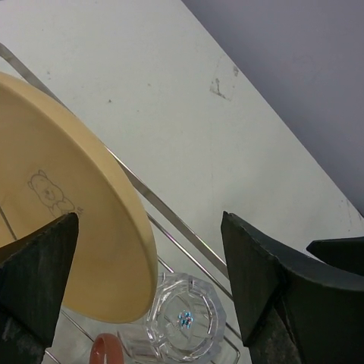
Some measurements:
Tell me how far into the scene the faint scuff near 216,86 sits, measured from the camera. Close to 51.8 centimetres.
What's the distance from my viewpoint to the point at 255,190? 46.8 centimetres or so.
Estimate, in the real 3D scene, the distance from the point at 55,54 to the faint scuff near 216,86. Close to 26.5 centimetres.
